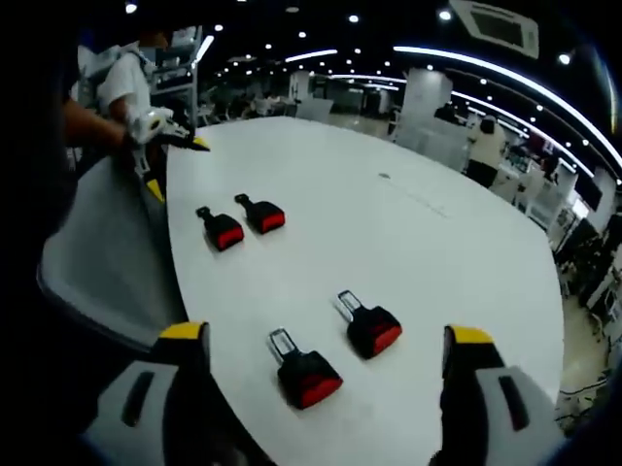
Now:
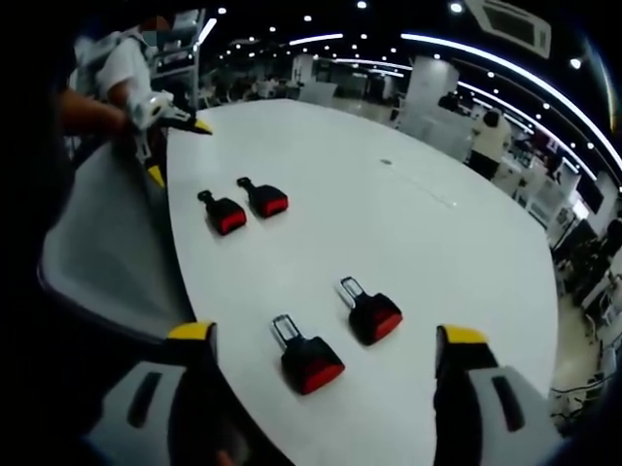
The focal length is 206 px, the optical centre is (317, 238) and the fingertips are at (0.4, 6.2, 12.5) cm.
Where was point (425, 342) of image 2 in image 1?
[426, 353]
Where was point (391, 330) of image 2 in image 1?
[390, 343]
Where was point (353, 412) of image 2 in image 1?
[351, 426]
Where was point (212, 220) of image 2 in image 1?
[210, 236]
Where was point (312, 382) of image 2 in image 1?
[309, 397]
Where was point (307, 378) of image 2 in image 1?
[304, 392]
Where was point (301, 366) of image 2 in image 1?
[298, 381]
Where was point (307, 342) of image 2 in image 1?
[304, 356]
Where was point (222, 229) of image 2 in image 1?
[219, 245]
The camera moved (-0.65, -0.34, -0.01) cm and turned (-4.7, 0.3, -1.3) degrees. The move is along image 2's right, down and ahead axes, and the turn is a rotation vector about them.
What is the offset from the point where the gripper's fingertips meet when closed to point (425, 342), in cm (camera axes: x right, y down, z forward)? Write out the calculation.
Same point in image 1: (426, 353)
Lens distortion: too large to triangulate
Depth by eye ~ 21.3 cm
Right of the camera ~ 13.7 cm
Down from the camera ~ 13.2 cm
From the fingertips = (right, down, depth) - fingertips = (13.7, 13.2, 21.3) - (0.4, 6.2, 12.5) = (13.3, 7.0, 8.8) cm
Between the fingers? no
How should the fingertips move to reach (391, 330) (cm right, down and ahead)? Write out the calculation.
Same point in image 1: (390, 343)
Lens distortion: too large to triangulate
Depth by eye ~ 21.0 cm
Right of the camera ~ 8.5 cm
Down from the camera ~ 10.6 cm
From the fingertips = (right, down, depth) - fingertips = (8.5, 10.6, 21.0) - (0.4, 6.2, 12.5) = (8.1, 4.4, 8.5) cm
Between the fingers? no
